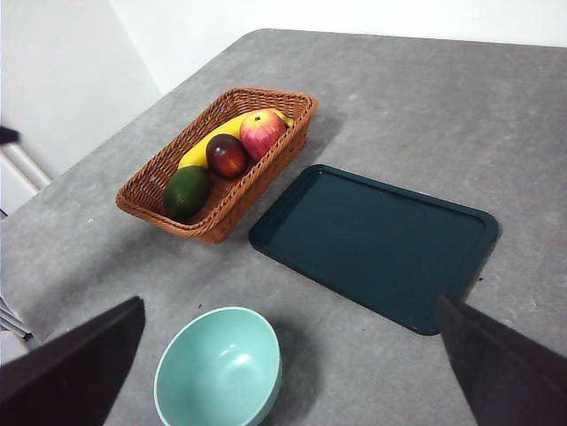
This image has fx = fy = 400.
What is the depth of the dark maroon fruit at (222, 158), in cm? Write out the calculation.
Real span: about 6.0 cm
Edges: (209, 168), (243, 145)
Span in pixels = sqrt((243 - 209)^2 + (168 - 145)^2) = 41 px
Depth = focal length * real span / span in pixels = 400 * 6.0 / 41 = 58.5 cm
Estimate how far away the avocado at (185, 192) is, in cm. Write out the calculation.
Real span: about 5.6 cm
Edges: (167, 183), (204, 201)
Span in pixels = sqrt((204 - 167)^2 + (201 - 183)^2) = 41 px
Depth = focal length * real span / span in pixels = 400 * 5.6 / 41 = 54.6 cm
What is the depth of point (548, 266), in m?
0.393
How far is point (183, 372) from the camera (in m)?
0.391
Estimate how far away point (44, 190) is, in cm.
74.9
